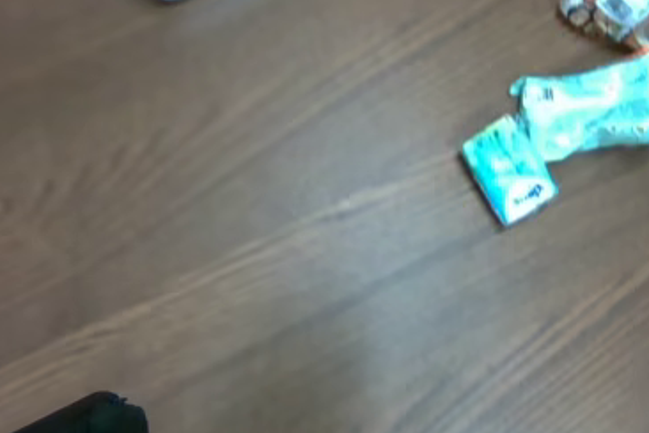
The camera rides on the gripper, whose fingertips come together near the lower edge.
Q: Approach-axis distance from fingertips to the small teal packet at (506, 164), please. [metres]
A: about 0.364 m
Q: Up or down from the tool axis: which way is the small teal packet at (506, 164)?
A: down
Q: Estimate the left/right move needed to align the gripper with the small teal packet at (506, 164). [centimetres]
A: right by 7.8 cm
